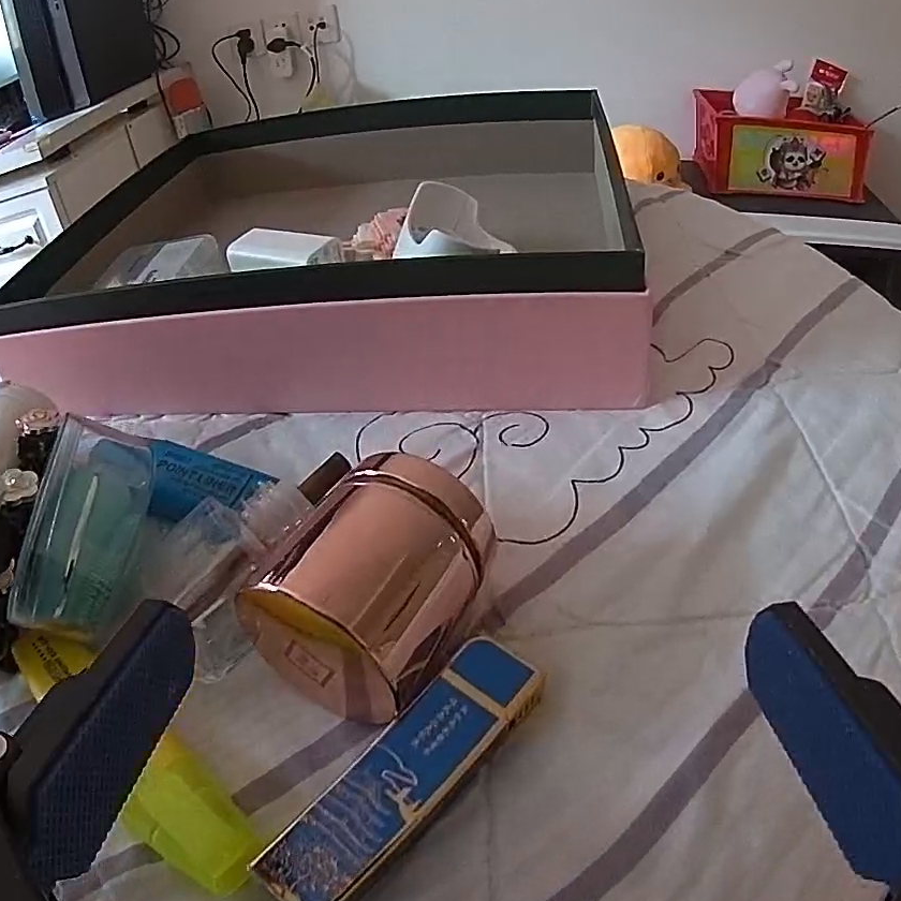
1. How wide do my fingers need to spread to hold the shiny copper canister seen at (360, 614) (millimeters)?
65
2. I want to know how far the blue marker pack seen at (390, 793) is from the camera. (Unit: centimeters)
12.3
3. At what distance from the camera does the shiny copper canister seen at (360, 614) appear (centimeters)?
13.2
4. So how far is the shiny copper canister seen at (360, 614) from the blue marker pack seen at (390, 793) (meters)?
0.040
